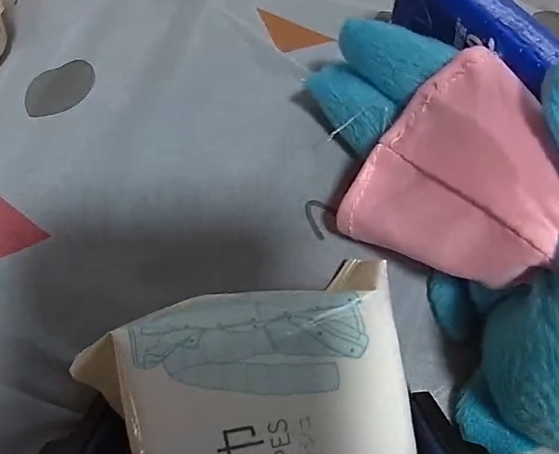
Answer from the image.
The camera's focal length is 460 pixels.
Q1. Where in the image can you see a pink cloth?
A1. (454,171)

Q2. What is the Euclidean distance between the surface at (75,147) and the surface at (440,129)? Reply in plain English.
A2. Measured in 3D, the distance from the surface at (75,147) to the surface at (440,129) is 4.7 inches.

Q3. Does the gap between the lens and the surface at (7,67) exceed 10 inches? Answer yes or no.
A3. No

